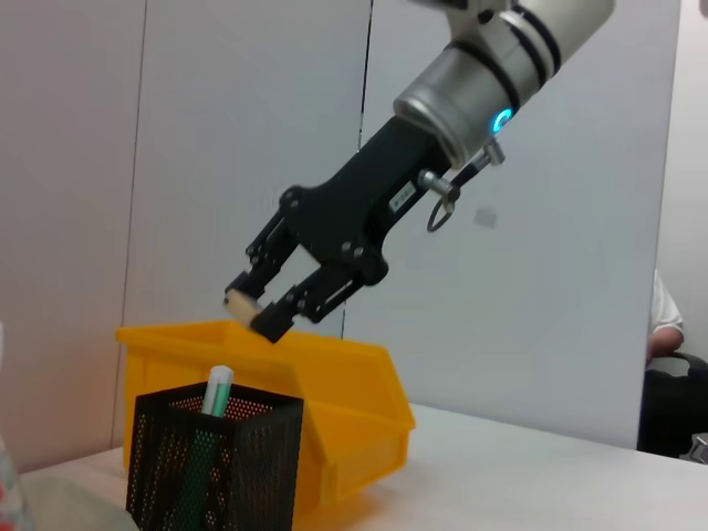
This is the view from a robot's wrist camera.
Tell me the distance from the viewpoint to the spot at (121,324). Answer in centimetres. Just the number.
65
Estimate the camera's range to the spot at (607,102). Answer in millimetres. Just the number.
831
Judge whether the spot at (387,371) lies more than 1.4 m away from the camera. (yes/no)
no
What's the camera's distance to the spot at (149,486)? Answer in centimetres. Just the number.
38
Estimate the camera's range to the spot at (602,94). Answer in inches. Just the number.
33
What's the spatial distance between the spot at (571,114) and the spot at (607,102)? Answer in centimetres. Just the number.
4
